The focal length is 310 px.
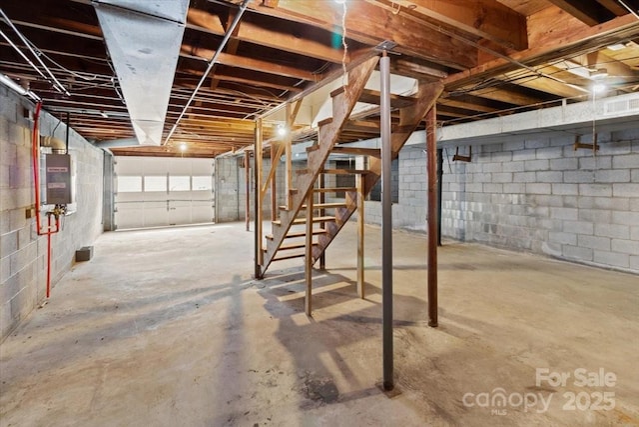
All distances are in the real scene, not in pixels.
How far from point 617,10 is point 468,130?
9.74ft

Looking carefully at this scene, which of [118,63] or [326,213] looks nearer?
[118,63]

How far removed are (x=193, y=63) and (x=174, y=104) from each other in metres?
1.06

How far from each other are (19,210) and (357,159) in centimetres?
632

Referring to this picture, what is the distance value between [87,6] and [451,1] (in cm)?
198

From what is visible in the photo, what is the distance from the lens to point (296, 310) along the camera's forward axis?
297cm

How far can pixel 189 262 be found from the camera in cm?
477

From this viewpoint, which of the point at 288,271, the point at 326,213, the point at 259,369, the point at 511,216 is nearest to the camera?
the point at 259,369

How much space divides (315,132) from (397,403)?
3609 mm

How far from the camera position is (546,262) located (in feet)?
15.2

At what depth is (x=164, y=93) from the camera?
7.11ft

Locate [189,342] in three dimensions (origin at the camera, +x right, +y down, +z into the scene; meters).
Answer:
(-0.98, 0.97, 2.37)

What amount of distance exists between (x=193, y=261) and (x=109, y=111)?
2.31 meters

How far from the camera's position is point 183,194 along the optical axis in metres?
9.02

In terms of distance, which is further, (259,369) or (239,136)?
(239,136)

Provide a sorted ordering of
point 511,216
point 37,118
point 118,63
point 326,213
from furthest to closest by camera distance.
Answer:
point 326,213 → point 511,216 → point 37,118 → point 118,63

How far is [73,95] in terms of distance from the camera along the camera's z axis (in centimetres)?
295

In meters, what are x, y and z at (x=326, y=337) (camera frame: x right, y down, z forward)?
(0.06, 0.96, 2.43)

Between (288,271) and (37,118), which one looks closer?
(37,118)

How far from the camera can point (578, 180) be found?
445cm

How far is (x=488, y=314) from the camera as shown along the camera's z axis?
2.82 meters

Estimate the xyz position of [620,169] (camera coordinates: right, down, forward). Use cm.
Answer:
(385, -56, 403)

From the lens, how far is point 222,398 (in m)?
1.74
